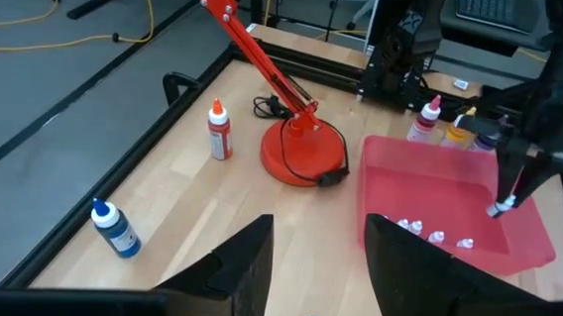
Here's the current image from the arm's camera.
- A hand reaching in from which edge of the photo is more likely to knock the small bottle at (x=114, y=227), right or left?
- left
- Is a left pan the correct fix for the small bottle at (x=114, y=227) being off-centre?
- yes
